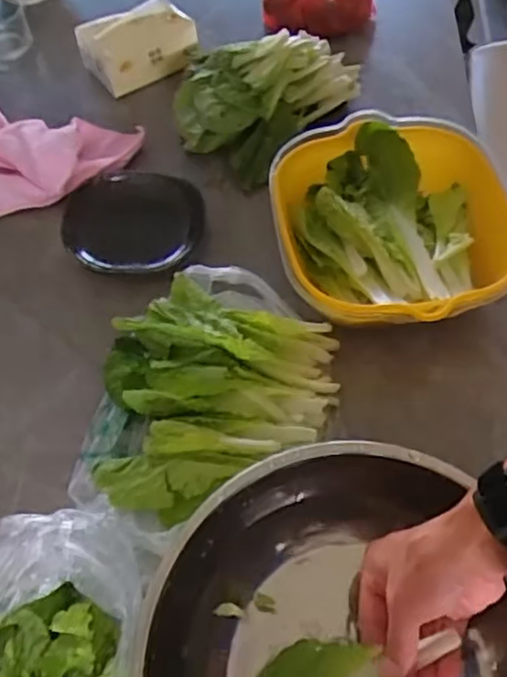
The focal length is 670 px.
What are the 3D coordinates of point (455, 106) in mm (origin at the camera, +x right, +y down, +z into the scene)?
(275, -315, 871)

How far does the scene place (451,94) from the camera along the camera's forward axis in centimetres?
89.5

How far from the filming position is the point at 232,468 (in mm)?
584

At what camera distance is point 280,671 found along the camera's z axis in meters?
0.508

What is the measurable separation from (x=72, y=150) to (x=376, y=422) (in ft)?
1.451

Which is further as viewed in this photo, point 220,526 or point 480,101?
point 480,101

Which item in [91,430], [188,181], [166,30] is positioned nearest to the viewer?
[91,430]

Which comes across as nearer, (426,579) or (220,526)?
(426,579)

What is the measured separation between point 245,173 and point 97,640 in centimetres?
49.8

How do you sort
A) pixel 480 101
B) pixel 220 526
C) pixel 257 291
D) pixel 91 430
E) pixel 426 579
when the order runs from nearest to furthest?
pixel 426 579
pixel 220 526
pixel 91 430
pixel 257 291
pixel 480 101

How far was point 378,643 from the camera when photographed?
504 millimetres

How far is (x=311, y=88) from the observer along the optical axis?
0.791 metres

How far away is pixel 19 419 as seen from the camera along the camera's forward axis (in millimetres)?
647

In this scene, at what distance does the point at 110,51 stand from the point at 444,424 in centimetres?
58.9

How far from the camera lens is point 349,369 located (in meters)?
0.650

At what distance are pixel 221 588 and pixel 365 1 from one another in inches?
31.36

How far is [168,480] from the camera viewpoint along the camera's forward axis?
0.578m

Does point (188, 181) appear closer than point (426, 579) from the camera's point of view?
No

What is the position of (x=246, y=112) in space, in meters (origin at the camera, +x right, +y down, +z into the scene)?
(-0.008, -0.264, 0.763)

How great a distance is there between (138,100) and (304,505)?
565 millimetres

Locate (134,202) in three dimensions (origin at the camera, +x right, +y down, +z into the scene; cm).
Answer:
(-13.2, -15.2, 74.6)

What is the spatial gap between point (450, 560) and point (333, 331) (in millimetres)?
267

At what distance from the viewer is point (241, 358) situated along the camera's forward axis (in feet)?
2.018
